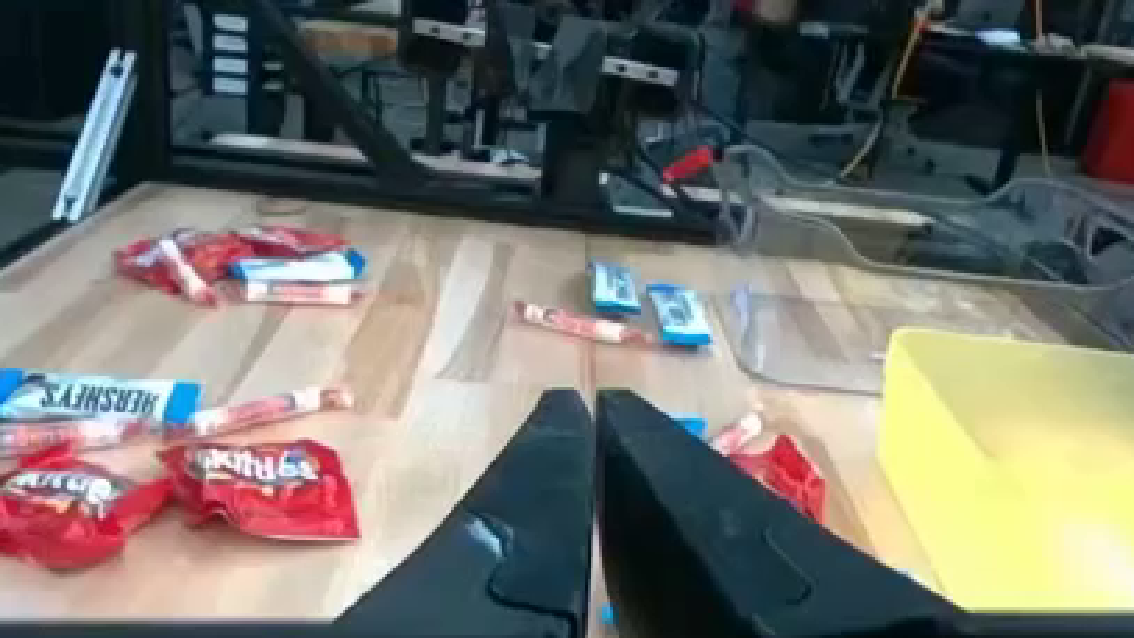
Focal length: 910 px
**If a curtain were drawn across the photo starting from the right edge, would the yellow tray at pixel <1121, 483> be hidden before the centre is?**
yes

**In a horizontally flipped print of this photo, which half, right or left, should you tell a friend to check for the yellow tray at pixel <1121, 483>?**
left

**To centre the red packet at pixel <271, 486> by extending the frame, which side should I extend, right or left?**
left

